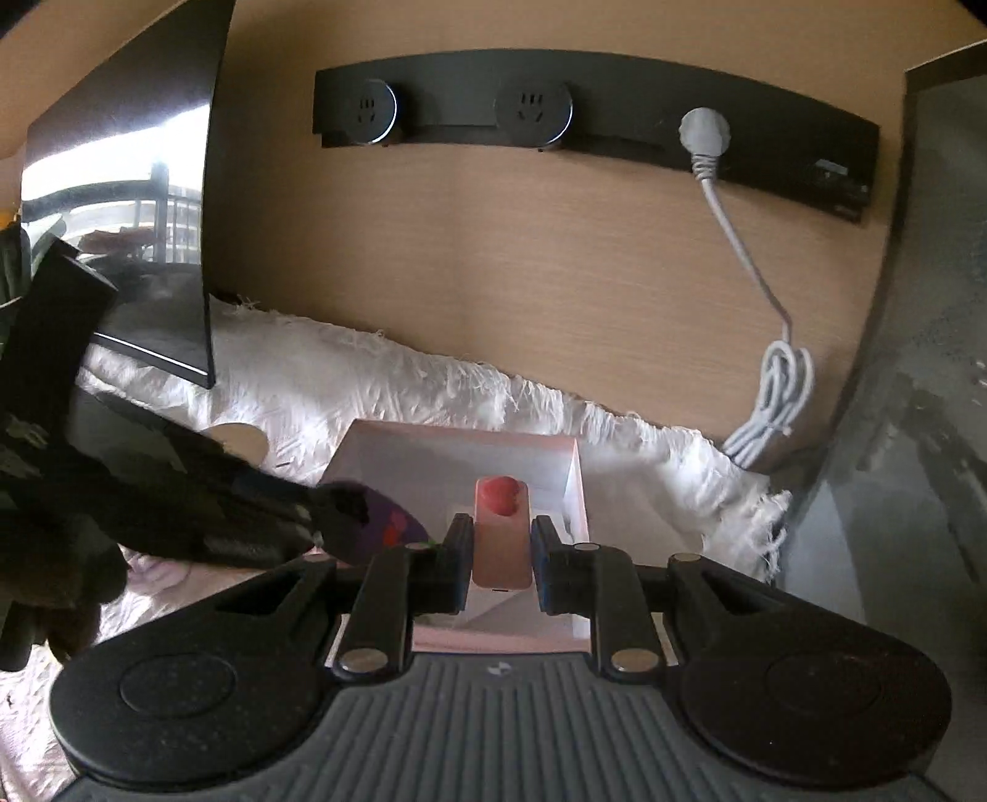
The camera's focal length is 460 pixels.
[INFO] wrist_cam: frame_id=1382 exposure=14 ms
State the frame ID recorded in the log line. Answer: The frame ID recorded is 1382.
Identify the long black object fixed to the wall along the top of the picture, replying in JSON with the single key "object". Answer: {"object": "power outlet track"}
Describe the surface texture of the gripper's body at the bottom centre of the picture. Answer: It is dark grey with a row of parallel raised ridges.
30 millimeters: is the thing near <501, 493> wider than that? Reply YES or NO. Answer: NO
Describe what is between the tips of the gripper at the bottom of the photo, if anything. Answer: A small pink object with a rounded red part near its top is between the gripper's tips.
